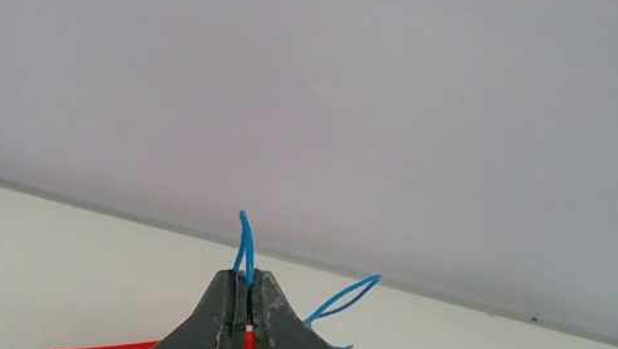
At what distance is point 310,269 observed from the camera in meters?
0.720

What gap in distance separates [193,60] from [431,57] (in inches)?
9.44

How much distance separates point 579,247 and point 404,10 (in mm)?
376

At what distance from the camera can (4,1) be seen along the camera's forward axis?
549 millimetres

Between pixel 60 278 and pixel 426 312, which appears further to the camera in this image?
pixel 426 312

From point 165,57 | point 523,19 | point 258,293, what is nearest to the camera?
point 258,293

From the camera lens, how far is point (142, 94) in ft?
1.985

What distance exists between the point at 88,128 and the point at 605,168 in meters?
0.580

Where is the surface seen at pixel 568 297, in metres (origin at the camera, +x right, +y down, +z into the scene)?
(0.339, 0.162, 0.747)

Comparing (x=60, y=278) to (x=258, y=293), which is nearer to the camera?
(x=258, y=293)

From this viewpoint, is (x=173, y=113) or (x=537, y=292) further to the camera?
(x=537, y=292)

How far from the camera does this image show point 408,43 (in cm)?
55.6

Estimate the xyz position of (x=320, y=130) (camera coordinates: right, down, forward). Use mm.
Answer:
(11, -48, 620)

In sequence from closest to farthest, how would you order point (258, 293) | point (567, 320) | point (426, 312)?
point (258, 293), point (426, 312), point (567, 320)

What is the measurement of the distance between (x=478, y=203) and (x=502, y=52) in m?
0.185

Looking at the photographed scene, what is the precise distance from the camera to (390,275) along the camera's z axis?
74.5 cm

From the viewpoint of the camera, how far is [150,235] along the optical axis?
69.1 centimetres

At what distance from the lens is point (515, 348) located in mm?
716

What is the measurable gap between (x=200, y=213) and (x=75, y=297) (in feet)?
0.611

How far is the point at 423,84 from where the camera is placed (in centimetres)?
58.0

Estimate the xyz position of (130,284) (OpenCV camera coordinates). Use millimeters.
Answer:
(-209, 128, 623)

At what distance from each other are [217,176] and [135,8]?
0.213 m

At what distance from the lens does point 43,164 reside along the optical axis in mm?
670
